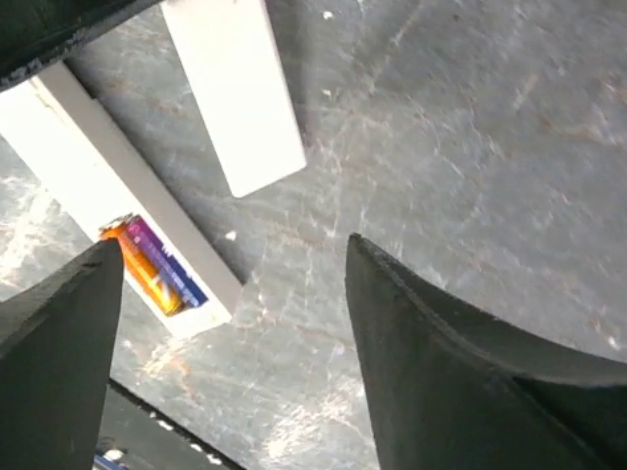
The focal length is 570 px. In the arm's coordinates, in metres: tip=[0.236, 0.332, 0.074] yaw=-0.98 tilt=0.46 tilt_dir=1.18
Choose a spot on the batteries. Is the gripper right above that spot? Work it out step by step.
Batteries: pixel (150, 266)
Where the gripper would land: (275, 162)
Error right in the picture ~ -0.048 m
Error up in the picture ~ -0.050 m
Picture right, in the arm's axes = (cos(yaw), sin(yaw)) = (cos(-0.98), sin(-0.98)) = (0.557, -0.830)
Picture up, in the arm's axes = (-sin(yaw), cos(yaw)) = (0.830, 0.557)
Move = error right * picture right + error up * picture up = -0.048 * (0.557, -0.830) + (-0.050) * (0.830, 0.557) = (-0.068, 0.012) m
New position = tip + move = (0.236, 0.332) + (-0.068, 0.012) = (0.168, 0.344) m
Distance to move = sqrt((-0.068)**2 + 0.012**2) = 0.069 m
Lined up (within 0.02 m)? 0.069 >= 0.02, so no
